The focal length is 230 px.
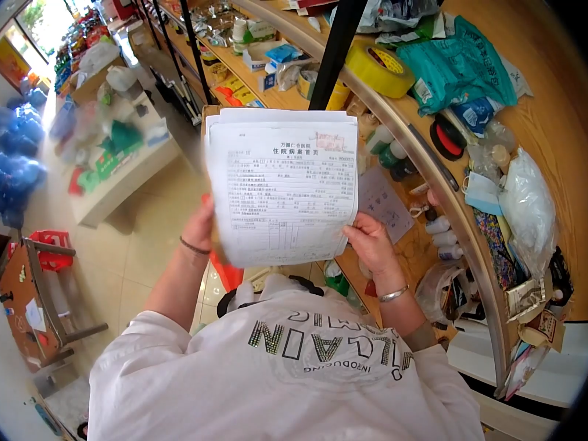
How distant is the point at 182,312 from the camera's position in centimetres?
32.3

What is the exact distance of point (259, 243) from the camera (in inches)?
15.09

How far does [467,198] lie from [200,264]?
19.19 inches

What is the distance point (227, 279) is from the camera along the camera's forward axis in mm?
630

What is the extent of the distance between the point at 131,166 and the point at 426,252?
149.0 cm

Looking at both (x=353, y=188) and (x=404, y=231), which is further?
(x=404, y=231)

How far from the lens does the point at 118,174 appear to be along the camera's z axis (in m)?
0.965

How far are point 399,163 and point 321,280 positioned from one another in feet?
3.663

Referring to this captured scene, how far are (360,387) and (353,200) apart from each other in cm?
25.3

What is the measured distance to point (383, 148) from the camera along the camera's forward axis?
708 millimetres

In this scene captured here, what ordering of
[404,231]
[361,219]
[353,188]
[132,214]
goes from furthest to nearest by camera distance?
1. [132,214]
2. [404,231]
3. [361,219]
4. [353,188]

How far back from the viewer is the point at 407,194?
77.2cm

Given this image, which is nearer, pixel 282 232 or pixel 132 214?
pixel 282 232

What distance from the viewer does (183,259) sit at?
1.139 ft

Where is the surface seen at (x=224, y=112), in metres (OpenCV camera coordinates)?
(-0.098, -0.157, 0.291)

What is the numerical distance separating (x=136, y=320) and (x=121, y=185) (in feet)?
3.653

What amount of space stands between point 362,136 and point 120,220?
2009 millimetres

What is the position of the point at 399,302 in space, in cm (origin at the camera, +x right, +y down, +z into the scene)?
(18.1, 13.7, 33.6)

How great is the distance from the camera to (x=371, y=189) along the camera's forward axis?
0.738 m

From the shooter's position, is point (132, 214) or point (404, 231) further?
point (132, 214)

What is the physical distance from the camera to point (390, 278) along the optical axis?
13.80 inches

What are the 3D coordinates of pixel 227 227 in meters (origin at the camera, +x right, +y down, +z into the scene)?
(-0.106, 0.011, 0.351)

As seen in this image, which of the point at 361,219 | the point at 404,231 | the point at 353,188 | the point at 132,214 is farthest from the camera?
the point at 132,214
